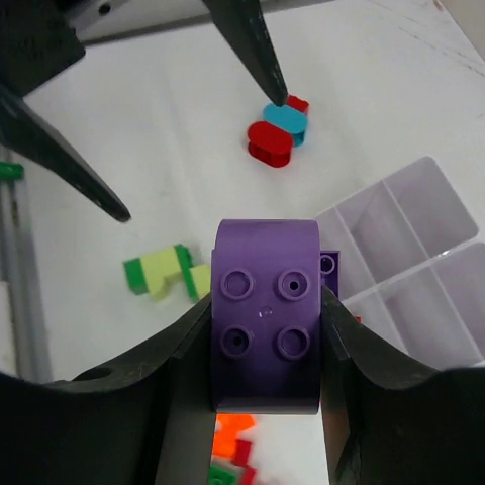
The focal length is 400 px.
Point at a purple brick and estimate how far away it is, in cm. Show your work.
Pixel: (266, 280)
Endpoints: (266, 220), (266, 411)
Span in pixels = 411 - 220 = 191 px
Real span ≈ 5.8 cm
Distance = focal length × real span / span in pixels = 400 × 5.8 / 191 = 12.1 cm
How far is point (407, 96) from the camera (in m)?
0.591
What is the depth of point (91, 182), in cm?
16.8
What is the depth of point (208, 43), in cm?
61.2
